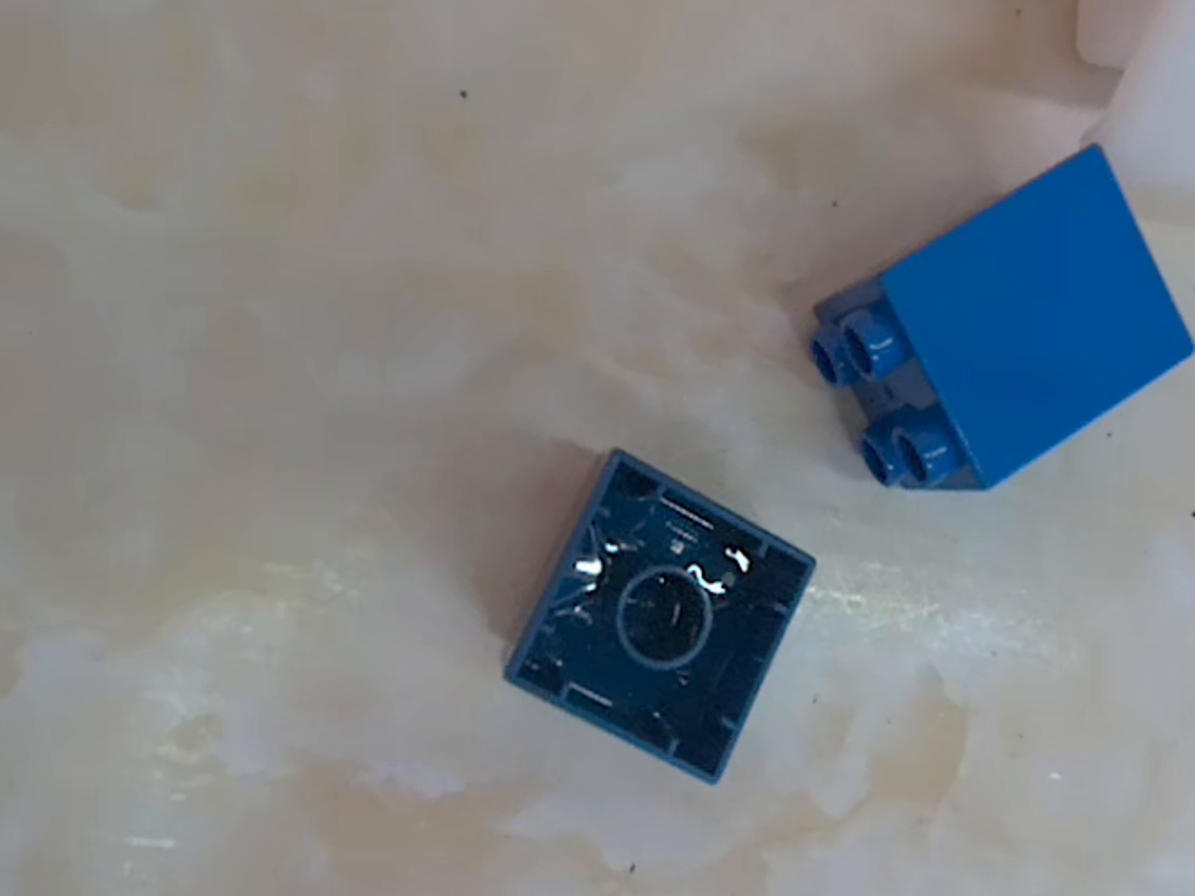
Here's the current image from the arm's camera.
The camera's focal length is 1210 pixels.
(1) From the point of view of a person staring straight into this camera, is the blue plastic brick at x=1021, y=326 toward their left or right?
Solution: left
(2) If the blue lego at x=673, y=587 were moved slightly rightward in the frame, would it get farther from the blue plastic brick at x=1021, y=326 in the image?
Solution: no
